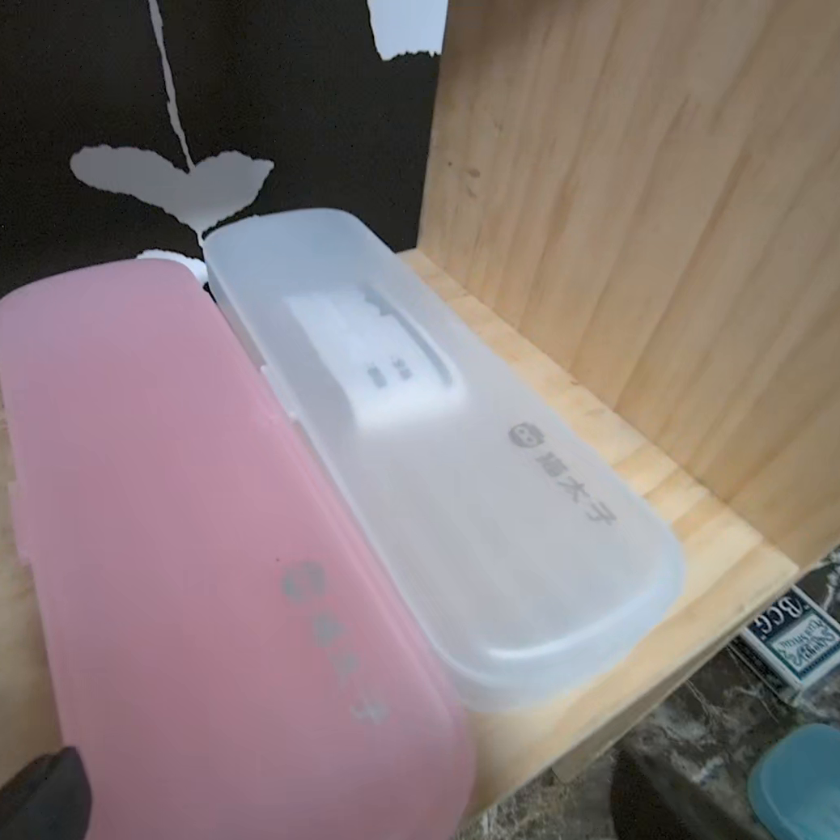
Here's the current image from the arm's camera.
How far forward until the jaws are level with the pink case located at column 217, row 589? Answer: That'd be 3.7 centimeters.
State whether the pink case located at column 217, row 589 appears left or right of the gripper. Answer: Left!
